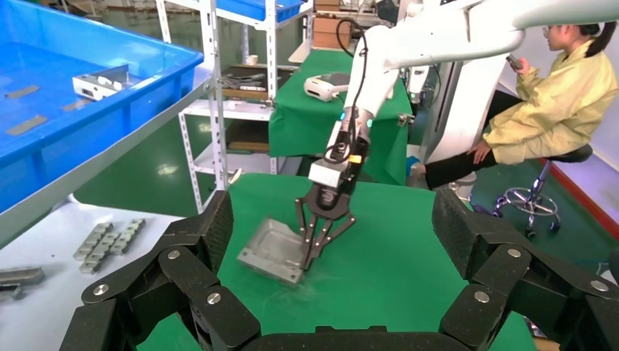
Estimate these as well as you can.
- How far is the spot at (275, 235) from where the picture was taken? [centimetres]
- 59.0 centimetres
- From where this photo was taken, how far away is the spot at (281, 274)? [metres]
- 0.519 metres
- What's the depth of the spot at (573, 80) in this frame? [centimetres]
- 131.0 centimetres
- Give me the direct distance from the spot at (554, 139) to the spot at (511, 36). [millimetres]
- 1298 millimetres
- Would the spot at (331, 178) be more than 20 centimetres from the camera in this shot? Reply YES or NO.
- YES
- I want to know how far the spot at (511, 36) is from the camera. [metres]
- 0.436 metres
